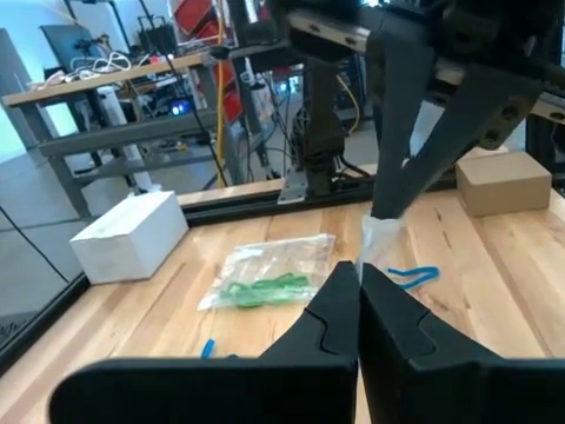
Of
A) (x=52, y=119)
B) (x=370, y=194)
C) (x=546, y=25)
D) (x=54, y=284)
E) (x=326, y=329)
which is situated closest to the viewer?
(x=326, y=329)

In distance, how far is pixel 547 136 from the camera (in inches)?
21.69

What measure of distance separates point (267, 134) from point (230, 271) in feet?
6.980

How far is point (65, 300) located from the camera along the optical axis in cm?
58.7

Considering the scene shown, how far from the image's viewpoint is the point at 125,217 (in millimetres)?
633

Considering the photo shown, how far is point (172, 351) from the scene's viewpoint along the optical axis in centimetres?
44.1

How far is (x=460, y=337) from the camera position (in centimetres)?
6.1

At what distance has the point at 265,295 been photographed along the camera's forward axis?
480 mm

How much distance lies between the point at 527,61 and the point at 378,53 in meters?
0.063

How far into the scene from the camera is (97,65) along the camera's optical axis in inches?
93.71

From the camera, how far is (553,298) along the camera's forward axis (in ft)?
1.168

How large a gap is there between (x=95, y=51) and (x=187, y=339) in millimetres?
3980

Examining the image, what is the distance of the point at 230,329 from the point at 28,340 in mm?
276

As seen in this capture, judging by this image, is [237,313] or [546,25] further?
[237,313]

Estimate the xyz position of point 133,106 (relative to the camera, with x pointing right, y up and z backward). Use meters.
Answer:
(-1.304, 0.930, -3.526)

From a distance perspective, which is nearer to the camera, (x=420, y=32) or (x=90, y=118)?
(x=420, y=32)

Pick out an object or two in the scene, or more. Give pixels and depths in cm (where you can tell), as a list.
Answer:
- clear bag [370,254]
- small cardboard box [504,183]: 49.7 cm

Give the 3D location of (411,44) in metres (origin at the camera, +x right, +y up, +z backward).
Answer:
(0.055, 0.071, -0.157)
